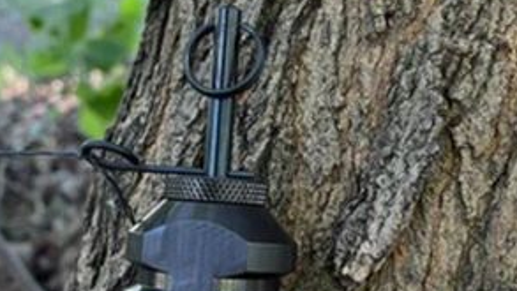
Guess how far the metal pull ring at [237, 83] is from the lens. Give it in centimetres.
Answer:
Roughly 35.0 centimetres
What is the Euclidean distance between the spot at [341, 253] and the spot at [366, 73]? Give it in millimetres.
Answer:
Roughly 34 millimetres
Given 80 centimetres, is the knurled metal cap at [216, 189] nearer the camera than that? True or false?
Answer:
True
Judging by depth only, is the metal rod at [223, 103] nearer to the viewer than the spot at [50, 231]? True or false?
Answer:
True
